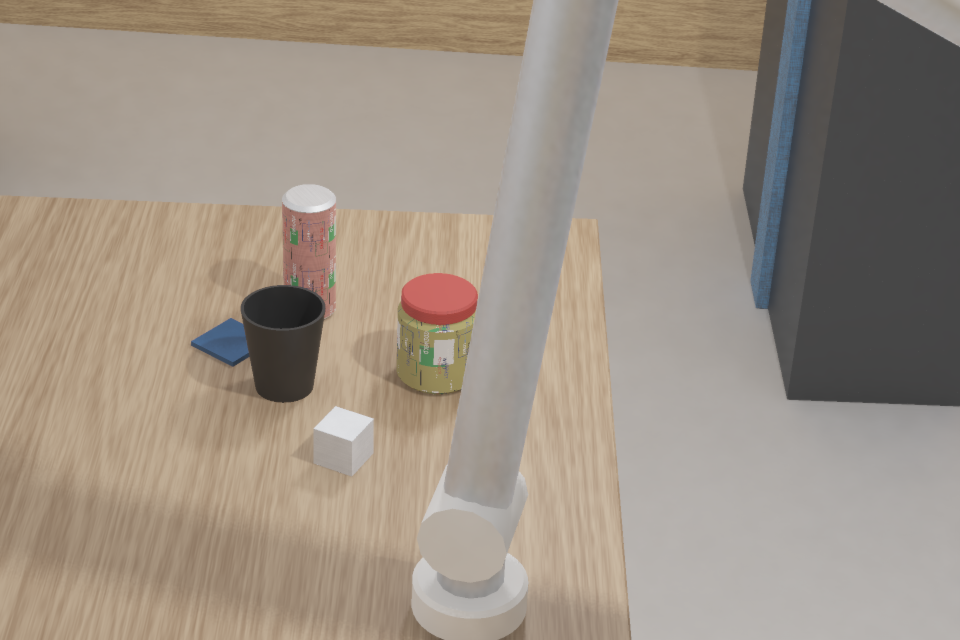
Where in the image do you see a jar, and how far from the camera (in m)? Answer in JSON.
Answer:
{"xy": [435, 332], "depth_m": 1.837}

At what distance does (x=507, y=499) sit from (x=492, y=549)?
0.041m

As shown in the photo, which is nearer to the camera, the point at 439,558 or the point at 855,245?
the point at 439,558

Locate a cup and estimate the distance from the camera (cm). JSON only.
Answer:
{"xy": [283, 340], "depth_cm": 181.0}

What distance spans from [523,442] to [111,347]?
573 mm

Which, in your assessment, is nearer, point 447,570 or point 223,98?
point 447,570

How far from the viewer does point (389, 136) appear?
4029 mm

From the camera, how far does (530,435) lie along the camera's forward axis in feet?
6.013

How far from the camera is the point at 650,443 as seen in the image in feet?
10.398

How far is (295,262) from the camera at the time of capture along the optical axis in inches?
76.39

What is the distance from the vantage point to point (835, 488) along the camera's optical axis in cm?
308.8

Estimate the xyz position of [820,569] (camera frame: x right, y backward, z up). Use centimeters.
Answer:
(50.7, -292.0, -37.1)

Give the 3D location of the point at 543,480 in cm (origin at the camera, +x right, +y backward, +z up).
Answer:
(5.7, -177.5, -14.5)

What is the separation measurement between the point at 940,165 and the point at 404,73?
1.548 m

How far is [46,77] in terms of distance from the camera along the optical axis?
4.194 meters

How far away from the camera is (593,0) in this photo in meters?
1.290

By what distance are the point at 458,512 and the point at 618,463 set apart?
1.617 metres

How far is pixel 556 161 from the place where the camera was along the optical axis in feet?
4.453

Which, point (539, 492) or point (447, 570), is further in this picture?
point (539, 492)
